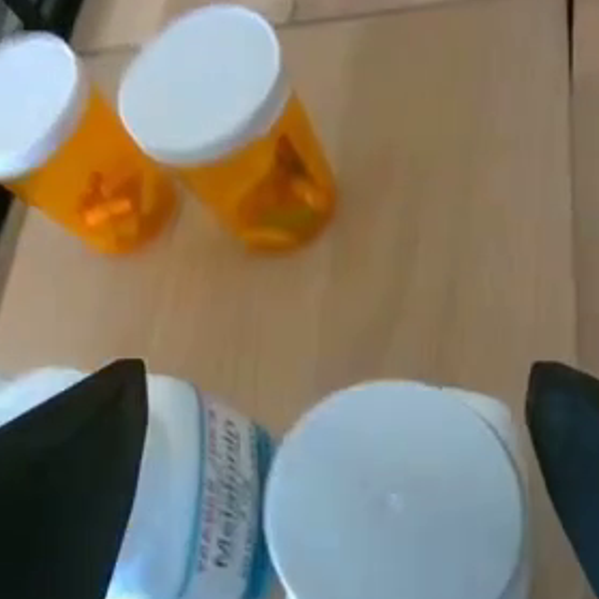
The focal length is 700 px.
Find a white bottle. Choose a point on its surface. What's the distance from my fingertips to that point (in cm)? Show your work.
Where the fingertips would meet: pixel (341, 390), depth: about 11.0 cm
White bottle: pixel (400, 507), depth: about 10.3 cm
Ahead = object depth - fingertip depth = 10.3 - 11.0 = -0.7 cm
Right of the fingertips: about 0.8 cm
Down from the fingertips: about 1.6 cm
Distance = sqrt(ahead^2 + right^2 + down^2) = sqrt((-0.7)^2 + 0.8^2 + 1.6^2) = 1.9 cm
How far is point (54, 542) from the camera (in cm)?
7.3
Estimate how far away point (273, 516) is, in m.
0.108
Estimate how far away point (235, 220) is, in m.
0.209
